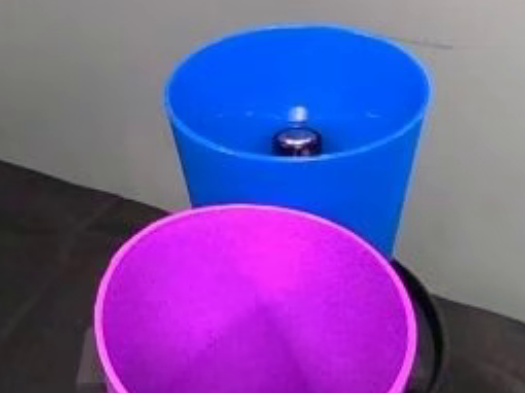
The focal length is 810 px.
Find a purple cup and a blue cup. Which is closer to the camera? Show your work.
Purple cup: at (256, 332), depth ~ 15.7 cm
Blue cup: at (260, 87), depth ~ 22.2 cm
Compare the depths: 15.7 < 22.2
Closer to the camera: purple cup
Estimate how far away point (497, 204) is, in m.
0.687
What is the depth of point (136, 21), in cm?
77.0
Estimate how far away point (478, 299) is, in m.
0.756
